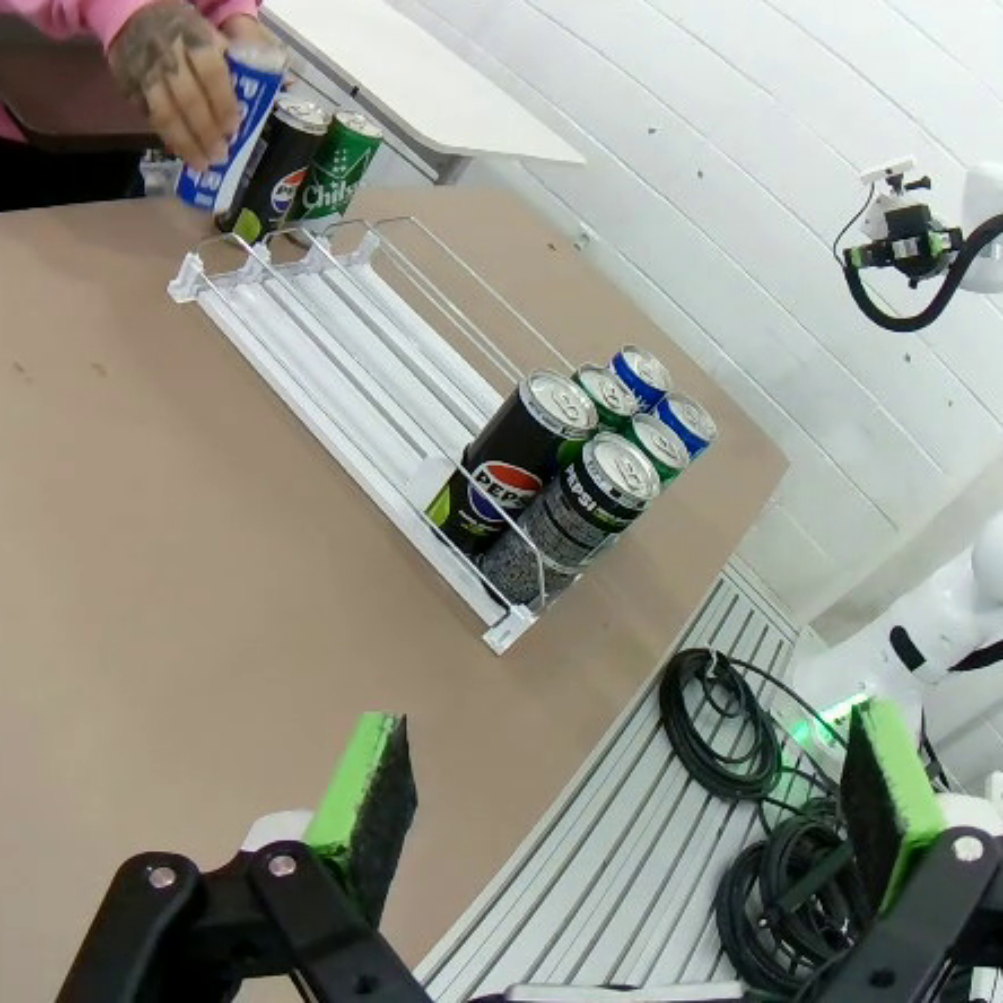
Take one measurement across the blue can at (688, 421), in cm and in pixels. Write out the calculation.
Physical size: about 5.1 cm
Edge pixels: (666, 395), (708, 445)
Size in the image = sqrt((708 - 666)^2 + (445 - 395)^2) = 65 px
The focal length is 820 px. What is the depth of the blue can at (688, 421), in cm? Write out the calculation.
Distance from the camera = focal length * physical size / size in the image = 820 * 5.1 / 65 = 64.3 cm
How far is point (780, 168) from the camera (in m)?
1.779
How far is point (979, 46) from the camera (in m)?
1.447
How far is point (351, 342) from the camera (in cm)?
67.9
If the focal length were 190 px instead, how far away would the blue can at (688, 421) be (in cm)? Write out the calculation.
Distance from the camera = focal length * physical size / size in the image = 190 * 5.1 / 65 = 14.9 cm
